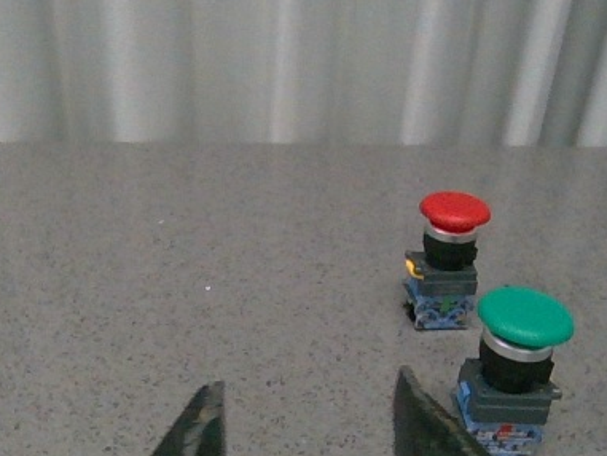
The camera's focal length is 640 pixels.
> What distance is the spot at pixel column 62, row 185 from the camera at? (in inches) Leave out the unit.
22.0
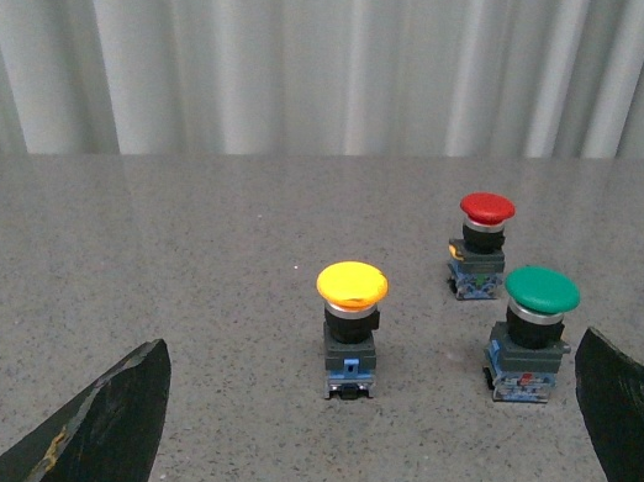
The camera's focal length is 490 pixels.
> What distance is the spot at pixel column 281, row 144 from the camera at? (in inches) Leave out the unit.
27.0
